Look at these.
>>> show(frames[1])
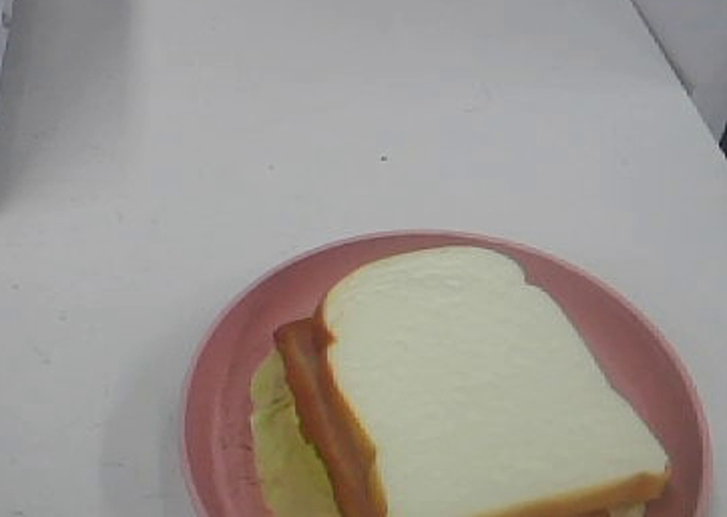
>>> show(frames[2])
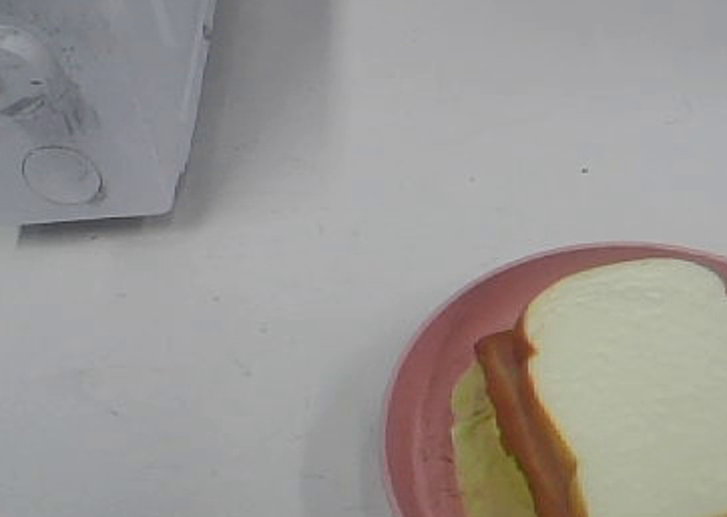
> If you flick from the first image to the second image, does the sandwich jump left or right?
right
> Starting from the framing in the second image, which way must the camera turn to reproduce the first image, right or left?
right
